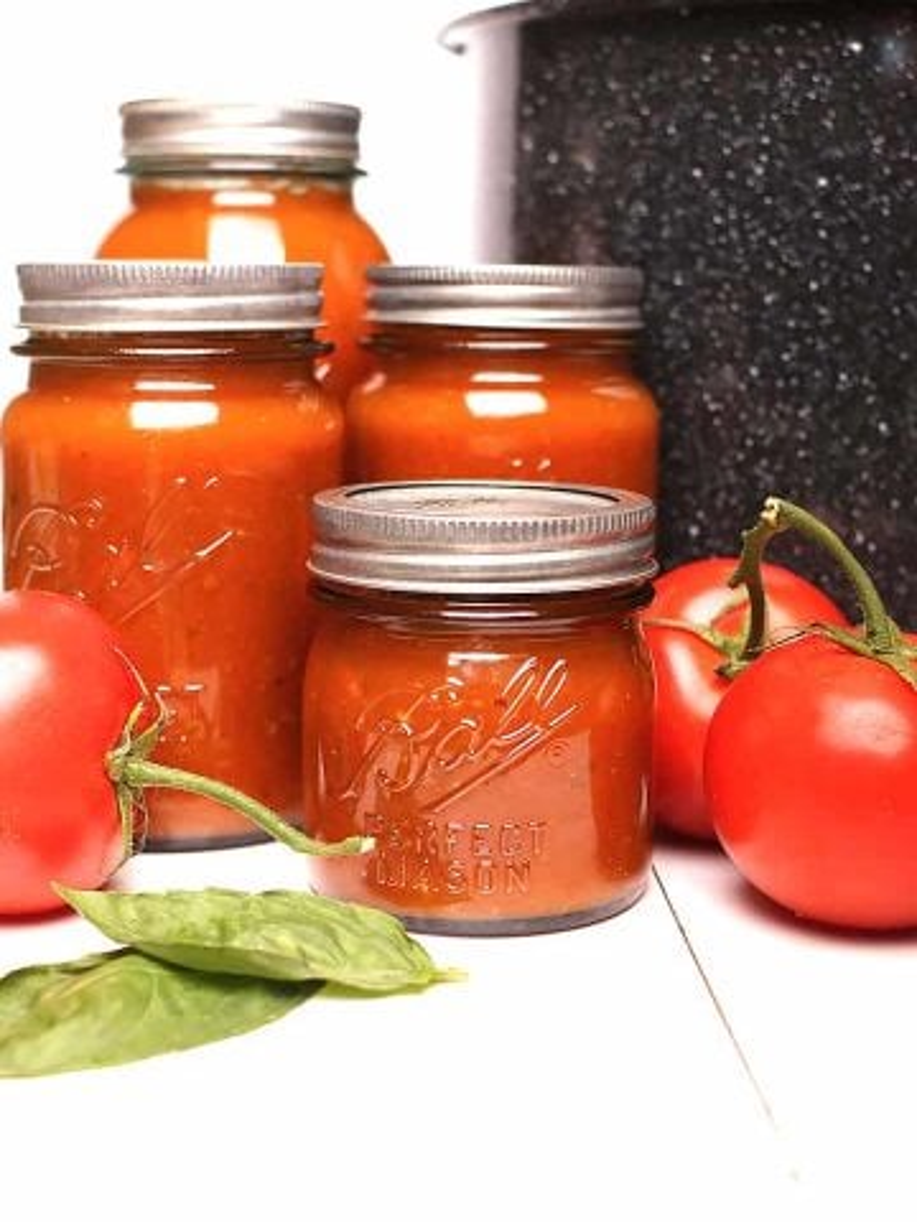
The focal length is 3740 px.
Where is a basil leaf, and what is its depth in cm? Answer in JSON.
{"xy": [263, 938], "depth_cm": 79.0}
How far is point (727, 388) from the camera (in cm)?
98.3
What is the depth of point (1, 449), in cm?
91.0
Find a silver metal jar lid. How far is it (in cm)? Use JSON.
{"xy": [482, 538], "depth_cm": 82.3}
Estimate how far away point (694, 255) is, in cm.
98.1
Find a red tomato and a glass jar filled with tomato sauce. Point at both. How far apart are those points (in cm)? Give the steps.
Red tomato: at (699, 670), depth ≈ 90.2 cm
Glass jar filled with tomato sauce: at (482, 701), depth ≈ 82.6 cm
Gap in the image plane ≈ 5.3 cm
Depth gap = 90.2 - 82.6 = 7.6 cm
Distance = sqrt(gap in the image plane^2 + depth gap^2) = sqrt(5.3^2 + 7.6^2) = 9.3 cm
